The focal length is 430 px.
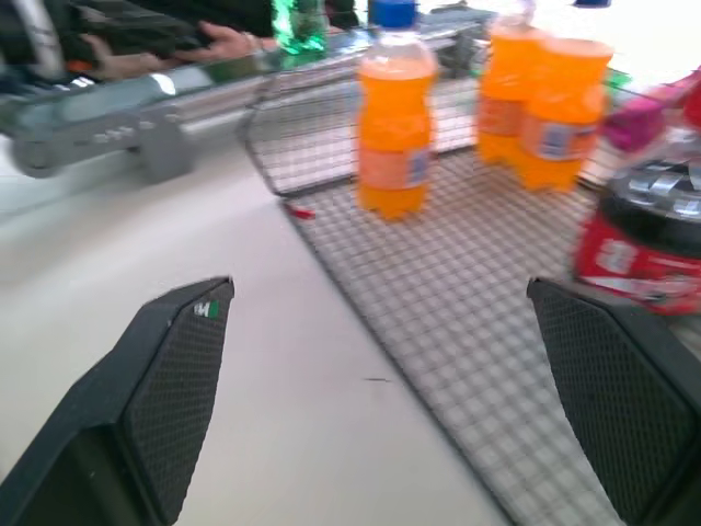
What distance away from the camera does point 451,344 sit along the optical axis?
0.263 metres

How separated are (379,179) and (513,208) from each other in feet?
0.396

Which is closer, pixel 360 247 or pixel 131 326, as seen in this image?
pixel 131 326

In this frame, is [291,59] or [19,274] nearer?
[19,274]

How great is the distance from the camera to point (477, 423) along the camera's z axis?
22.4 cm

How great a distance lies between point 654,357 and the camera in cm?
6.4

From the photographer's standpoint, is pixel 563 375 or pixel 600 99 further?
pixel 600 99

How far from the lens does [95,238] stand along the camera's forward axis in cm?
36.3

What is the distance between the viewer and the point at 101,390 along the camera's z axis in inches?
2.33

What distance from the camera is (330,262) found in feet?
1.062

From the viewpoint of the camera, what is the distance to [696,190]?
0.174 m

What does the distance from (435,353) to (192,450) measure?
20.0 cm

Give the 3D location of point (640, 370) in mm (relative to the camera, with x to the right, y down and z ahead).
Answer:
(45, 17, 65)

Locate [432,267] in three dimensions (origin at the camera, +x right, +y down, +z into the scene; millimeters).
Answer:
(64, 5, 315)

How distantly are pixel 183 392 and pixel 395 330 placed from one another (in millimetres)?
209

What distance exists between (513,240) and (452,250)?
5.0cm

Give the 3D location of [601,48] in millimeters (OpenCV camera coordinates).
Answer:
(191, -158, 317)

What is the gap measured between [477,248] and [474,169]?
0.121m

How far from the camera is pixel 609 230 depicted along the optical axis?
194 millimetres

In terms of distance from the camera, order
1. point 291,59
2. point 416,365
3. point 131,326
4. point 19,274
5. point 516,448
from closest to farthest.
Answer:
point 131,326 < point 516,448 < point 416,365 < point 19,274 < point 291,59

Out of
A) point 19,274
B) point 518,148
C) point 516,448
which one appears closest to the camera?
point 516,448

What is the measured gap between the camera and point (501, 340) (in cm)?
26.4

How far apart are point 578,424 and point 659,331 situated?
0.080ft
